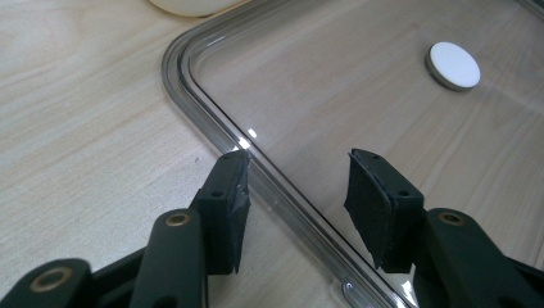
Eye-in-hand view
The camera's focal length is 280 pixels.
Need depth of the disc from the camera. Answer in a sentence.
The disc sits about 17.6 cm away.
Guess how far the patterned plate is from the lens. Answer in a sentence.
I don't see any patterned plate in this image.
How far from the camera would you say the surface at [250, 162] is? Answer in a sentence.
That's 12.1 cm.
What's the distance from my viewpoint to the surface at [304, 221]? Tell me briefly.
Roughly 11.6 cm.
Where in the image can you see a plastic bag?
I don't see a plastic bag.
